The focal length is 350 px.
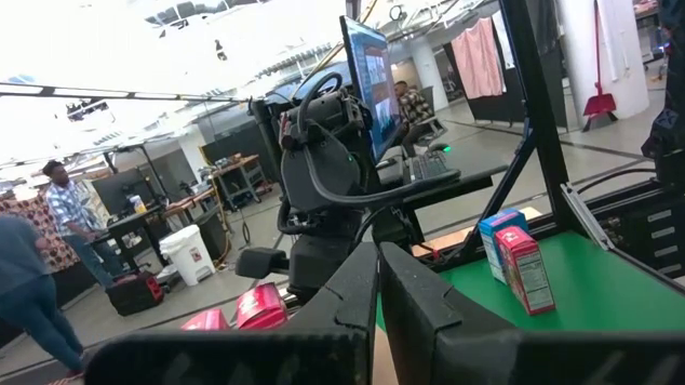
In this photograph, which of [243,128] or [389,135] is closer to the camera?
[389,135]

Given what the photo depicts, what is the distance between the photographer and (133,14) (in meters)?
3.87

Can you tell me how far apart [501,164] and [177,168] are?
206.47 inches

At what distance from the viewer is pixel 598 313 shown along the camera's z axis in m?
0.51

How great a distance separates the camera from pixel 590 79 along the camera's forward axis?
3.76 m

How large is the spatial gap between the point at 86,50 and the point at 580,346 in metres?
4.84

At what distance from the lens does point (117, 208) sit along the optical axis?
4.09 meters

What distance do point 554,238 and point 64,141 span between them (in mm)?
6208

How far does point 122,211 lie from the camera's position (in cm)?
413.4

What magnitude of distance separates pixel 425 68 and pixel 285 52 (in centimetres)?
209.6

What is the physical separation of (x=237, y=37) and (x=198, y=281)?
3.39 m

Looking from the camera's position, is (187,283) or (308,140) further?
(187,283)

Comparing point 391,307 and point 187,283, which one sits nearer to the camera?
point 391,307

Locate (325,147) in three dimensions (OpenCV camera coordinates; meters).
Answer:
(-0.014, -0.038, 0.297)

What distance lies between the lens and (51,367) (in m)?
3.21

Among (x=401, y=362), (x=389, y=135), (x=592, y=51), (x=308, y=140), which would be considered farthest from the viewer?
(x=592, y=51)

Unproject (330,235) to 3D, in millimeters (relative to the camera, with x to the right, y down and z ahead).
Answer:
(-12, 41, 339)

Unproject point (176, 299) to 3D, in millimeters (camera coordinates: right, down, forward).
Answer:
(-1812, 1164, 3810)

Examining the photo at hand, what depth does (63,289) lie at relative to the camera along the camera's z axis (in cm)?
492.2

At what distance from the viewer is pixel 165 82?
16.103ft

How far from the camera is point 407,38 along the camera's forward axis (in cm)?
515.7

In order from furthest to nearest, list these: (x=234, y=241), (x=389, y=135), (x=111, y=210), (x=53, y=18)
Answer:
(x=234, y=241), (x=111, y=210), (x=53, y=18), (x=389, y=135)

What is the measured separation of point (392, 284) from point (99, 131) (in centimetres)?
622.4
